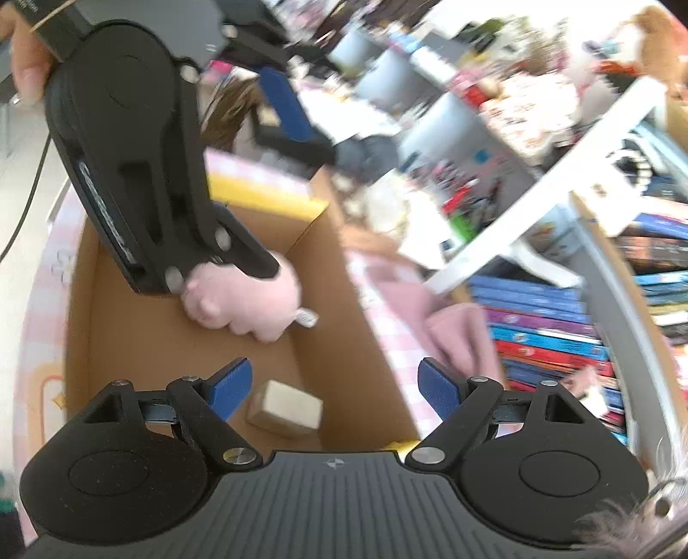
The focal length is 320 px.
Let me know the depth of the pink plush toy near column 247, row 301. (in centimetres) Roughly is fine. Leave out the unit.
=> 26
From the camera's viewpoint, is point column 290, row 201 closer in than the little white block near column 285, row 408?
=> no
If I'm looking through this camera, how far away is point column 317, row 387? (in centimetres) Roughly is fine. Leave out the unit.
=> 29
Depth reading at point column 154, row 71? (in centimetres) Roughly is fine. Leave out the unit.
=> 7
i need the depth for point column 585, row 374
(in centimetres) Roughly is fine. Leave out the unit.
=> 34
Determine whether the cardboard box near column 128, row 326 or point column 148, row 123 is closer to the camera.
=> point column 148, row 123
Give me the range from the camera to point column 291, row 253. (in centimetres) Roughly is fine. Leave out the unit.
=> 34
